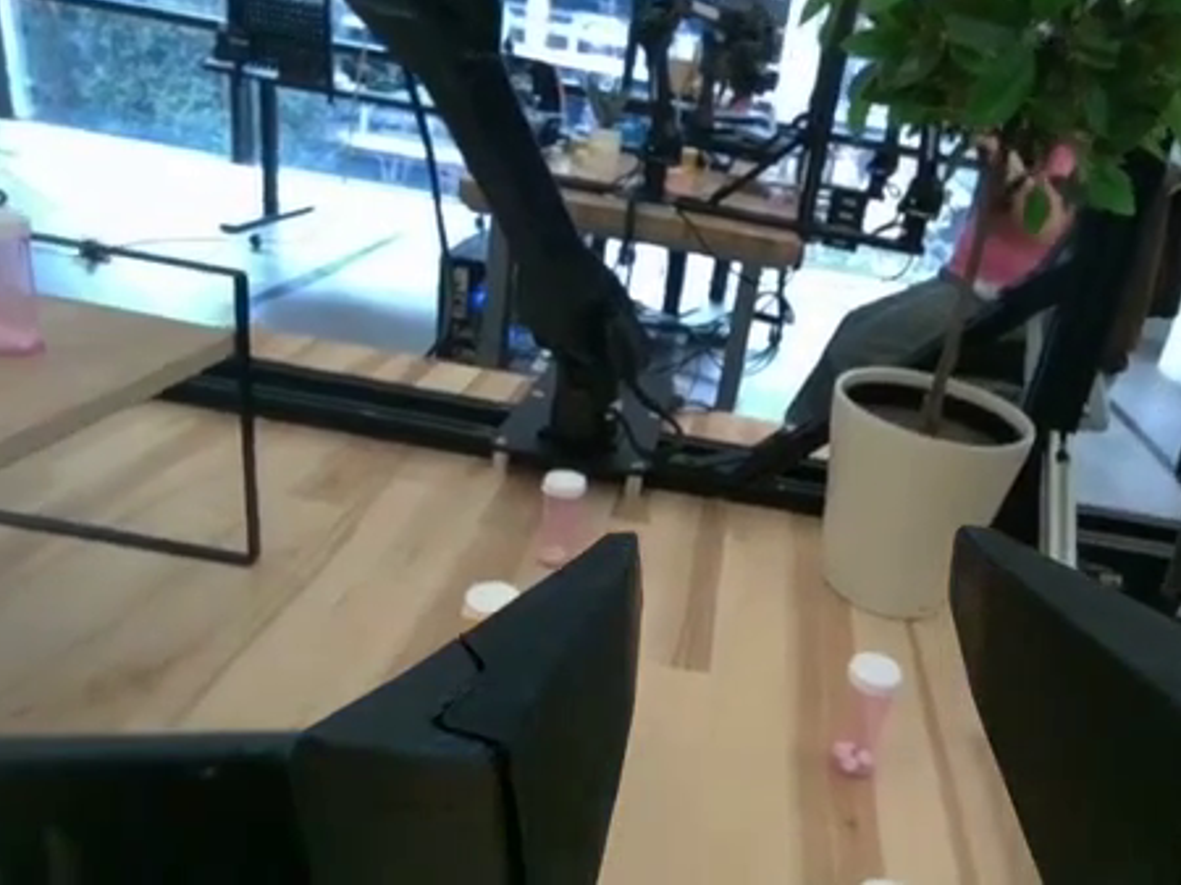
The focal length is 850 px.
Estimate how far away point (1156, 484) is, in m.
3.157
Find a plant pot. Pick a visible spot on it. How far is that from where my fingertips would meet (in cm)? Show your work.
Where the fingertips would meet: pixel (796, 569), depth ~ 11.0 cm
Plant pot: pixel (914, 487), depth ~ 53.0 cm
Ahead = object depth - fingertip depth = 53.0 - 11.0 = 42.0 cm
Right of the fingertips ~ 11.3 cm
Down from the fingertips ~ 2.3 cm
Total distance = sqrt(ahead**2 + right**2 + down**2) = sqrt(42.0**2 + 11.3**2 + 2.3**2) = 43.6 cm
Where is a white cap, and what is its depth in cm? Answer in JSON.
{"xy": [875, 670], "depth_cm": 41.9}
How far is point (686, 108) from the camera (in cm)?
229.3
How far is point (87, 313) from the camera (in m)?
0.439
